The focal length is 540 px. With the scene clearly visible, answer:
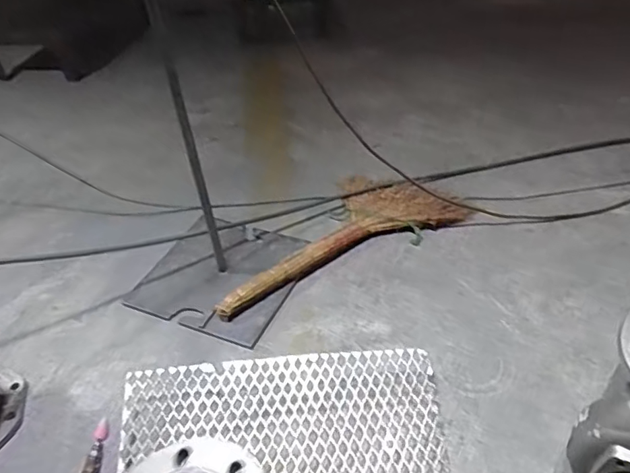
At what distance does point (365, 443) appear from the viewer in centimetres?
90.5

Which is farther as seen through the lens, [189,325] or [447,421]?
[189,325]

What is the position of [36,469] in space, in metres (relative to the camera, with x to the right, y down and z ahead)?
(-0.493, 0.411, 0.950)

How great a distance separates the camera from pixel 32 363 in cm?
109.8

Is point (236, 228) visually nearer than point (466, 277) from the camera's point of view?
No

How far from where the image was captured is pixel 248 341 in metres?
1.114

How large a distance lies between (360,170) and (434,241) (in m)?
0.464

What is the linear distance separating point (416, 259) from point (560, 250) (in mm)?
330

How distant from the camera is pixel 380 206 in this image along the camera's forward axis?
136.2 centimetres

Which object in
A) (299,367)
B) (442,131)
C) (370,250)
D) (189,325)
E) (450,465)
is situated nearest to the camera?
(450,465)

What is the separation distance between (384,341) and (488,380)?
21.0 cm

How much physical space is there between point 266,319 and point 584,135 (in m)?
1.153

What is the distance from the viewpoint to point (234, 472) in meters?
0.515

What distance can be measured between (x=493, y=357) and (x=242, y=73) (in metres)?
1.207

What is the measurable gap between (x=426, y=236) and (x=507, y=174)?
0.340 metres

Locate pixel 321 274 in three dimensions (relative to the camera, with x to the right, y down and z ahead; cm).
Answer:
(1.4, 8.9, 125.4)

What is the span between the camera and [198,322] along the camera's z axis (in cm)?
116.0

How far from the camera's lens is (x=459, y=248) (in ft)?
4.188

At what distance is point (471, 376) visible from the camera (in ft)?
3.367

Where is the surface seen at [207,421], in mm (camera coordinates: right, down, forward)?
(-186, 321, 934)

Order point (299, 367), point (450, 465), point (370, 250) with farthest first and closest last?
point (370, 250) → point (299, 367) → point (450, 465)

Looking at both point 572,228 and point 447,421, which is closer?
point 447,421

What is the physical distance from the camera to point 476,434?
93.9cm
